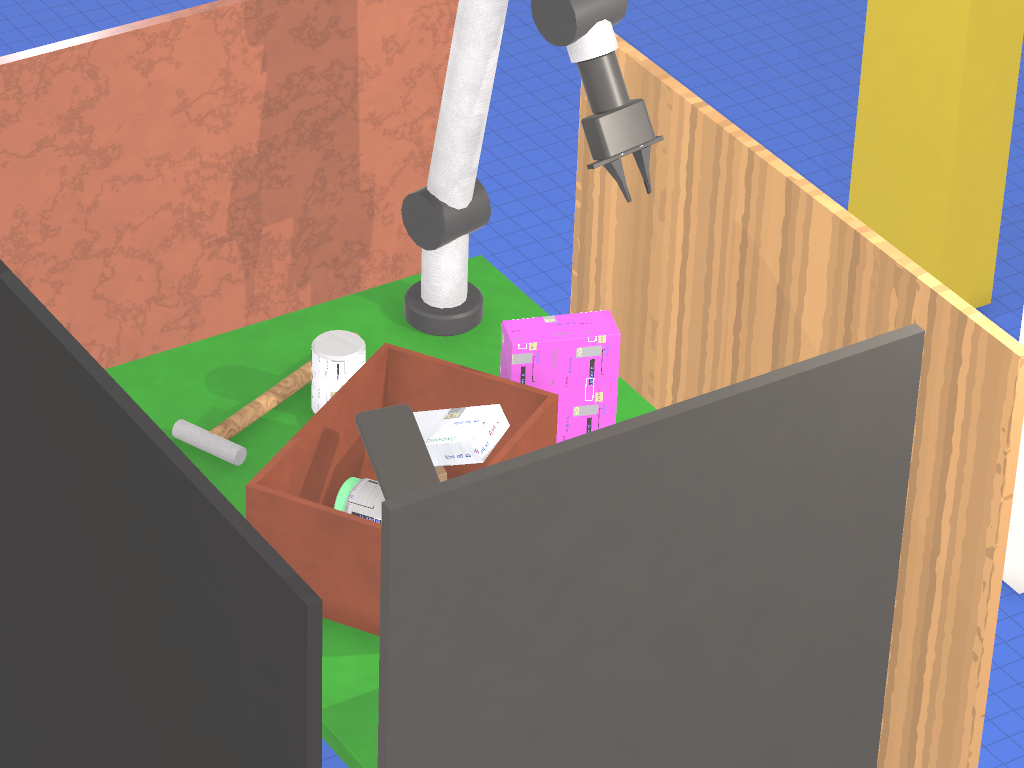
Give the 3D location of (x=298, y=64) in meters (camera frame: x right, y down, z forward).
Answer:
(-0.302, -0.452, 5.316)

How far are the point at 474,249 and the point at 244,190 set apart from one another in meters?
1.83

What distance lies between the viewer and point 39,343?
481.1 centimetres

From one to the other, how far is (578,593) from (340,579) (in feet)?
1.27

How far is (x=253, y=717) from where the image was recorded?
4542 millimetres

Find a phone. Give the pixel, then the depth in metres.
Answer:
[396, 450], 4.897 metres

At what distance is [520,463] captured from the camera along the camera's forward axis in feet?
14.41

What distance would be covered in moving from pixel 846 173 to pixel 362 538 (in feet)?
9.55

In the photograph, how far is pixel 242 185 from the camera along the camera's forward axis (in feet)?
17.62

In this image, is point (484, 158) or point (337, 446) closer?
point (337, 446)

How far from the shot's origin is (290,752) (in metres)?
4.47

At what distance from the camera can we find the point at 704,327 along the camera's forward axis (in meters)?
5.43

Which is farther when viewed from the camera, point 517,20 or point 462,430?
point 517,20

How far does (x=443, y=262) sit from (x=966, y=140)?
174.0 centimetres

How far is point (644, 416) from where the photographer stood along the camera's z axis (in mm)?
4481

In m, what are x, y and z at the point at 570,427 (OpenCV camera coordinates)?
(0.079, 0.059, 5.079)

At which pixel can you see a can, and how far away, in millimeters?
(334, 363), 5154 millimeters

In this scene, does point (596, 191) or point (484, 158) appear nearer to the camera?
point (596, 191)

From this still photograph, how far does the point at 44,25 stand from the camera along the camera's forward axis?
25.789 ft
